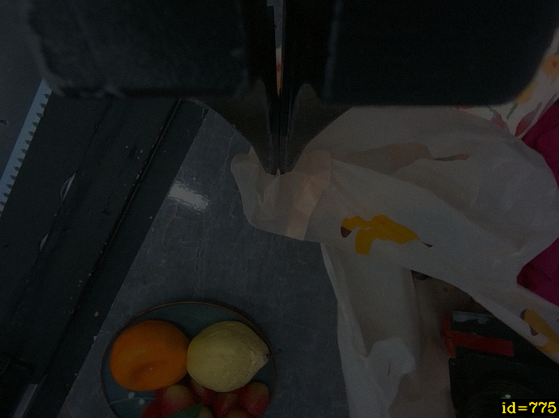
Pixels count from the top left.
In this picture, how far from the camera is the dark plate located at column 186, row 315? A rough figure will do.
Around 41 cm
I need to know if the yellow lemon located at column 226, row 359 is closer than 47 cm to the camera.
Yes
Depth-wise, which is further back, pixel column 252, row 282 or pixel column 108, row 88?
Pixel column 252, row 282
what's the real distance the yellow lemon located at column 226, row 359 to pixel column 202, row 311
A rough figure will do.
Around 7 cm
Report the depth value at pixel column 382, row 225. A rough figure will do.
Around 17 cm
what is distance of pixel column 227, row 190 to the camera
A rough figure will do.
Around 39 cm
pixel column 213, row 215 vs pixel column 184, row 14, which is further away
Pixel column 213, row 215
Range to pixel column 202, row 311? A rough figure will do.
Around 40 cm
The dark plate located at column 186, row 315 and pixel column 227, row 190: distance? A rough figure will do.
Around 16 cm
